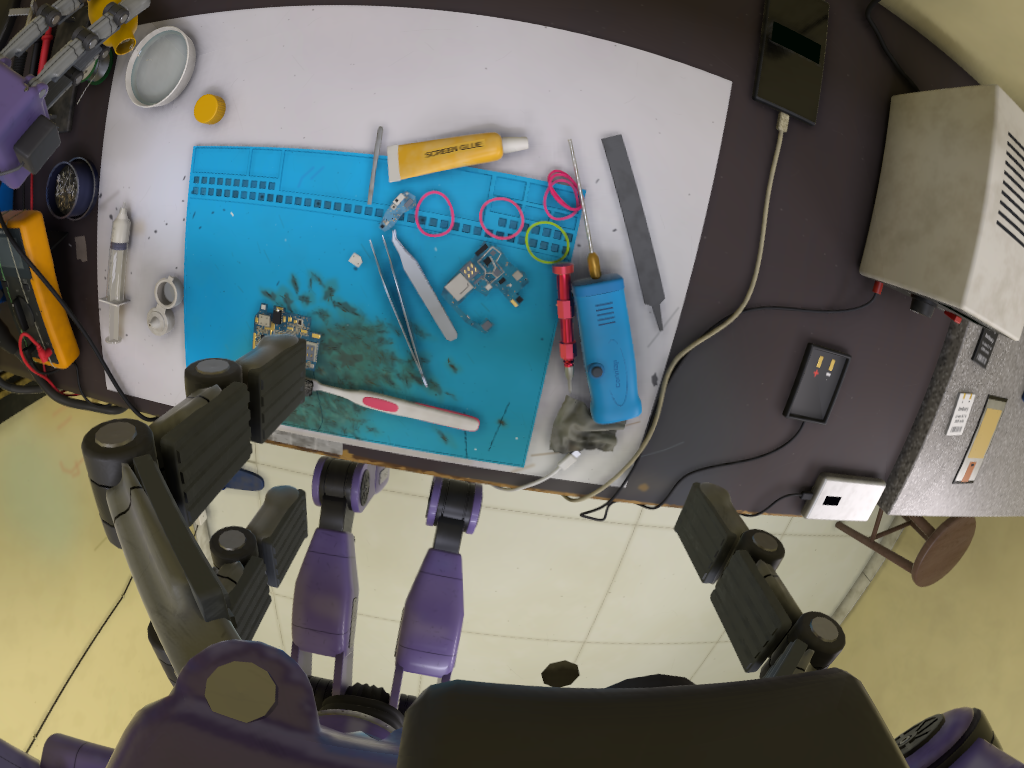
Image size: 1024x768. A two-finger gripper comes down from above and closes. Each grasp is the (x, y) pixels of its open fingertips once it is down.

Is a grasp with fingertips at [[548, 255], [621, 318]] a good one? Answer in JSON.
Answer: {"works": false, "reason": "finger_hits_object"}

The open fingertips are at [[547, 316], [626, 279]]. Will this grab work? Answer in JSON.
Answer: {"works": true}

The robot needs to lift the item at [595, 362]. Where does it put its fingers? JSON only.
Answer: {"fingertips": [[540, 303], [628, 271]]}

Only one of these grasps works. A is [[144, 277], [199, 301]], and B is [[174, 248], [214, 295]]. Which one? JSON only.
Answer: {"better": "A", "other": "misses"}

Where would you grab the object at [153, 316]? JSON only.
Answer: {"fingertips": [[147, 334], [183, 271]]}

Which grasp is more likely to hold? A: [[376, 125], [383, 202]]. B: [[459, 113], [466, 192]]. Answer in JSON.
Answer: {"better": "B", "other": "slips"}

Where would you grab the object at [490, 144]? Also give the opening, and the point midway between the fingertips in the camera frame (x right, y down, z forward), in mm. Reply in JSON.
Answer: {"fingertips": [[448, 123], [459, 181]], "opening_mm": 49, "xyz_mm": [-46, -184, 349]}

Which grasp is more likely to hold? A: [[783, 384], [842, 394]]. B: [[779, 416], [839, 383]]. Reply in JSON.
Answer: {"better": "A", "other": "slips"}

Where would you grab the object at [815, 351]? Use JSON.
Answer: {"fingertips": [[784, 386], [838, 399]]}

